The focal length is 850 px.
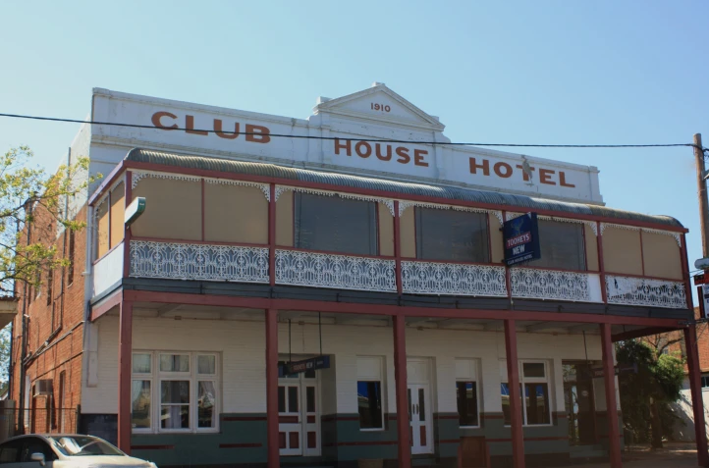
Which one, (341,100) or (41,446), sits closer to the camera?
(41,446)

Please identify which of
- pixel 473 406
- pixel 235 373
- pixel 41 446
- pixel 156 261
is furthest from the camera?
pixel 473 406

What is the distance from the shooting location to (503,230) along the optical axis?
2140 cm

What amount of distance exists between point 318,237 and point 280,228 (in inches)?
44.4

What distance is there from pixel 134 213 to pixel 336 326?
777 centimetres

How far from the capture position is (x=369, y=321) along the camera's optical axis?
22.4 metres

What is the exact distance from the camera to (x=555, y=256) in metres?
22.8

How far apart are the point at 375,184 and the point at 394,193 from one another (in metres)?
0.50

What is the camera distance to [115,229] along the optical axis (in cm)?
1843

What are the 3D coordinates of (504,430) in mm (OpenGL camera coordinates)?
(4272, -5603, -24313)

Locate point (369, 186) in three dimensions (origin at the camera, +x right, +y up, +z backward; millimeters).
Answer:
(352, 1092, -19771)

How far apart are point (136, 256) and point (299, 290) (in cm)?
356

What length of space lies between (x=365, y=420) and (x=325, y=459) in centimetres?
154

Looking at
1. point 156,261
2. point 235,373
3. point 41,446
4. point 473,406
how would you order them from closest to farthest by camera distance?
point 41,446
point 156,261
point 235,373
point 473,406

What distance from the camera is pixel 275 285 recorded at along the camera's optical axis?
59.5 ft

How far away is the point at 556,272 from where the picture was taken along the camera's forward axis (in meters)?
21.8

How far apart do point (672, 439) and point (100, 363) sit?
25.2 metres

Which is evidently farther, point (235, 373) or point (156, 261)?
point (235, 373)

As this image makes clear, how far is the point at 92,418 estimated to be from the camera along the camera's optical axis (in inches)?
741

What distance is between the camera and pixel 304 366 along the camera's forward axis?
62.1 ft

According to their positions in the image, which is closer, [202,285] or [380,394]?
[202,285]

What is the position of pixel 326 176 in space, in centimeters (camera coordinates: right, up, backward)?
(-64, 132, -1946)

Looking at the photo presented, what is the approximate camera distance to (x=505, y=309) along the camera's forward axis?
20879 mm
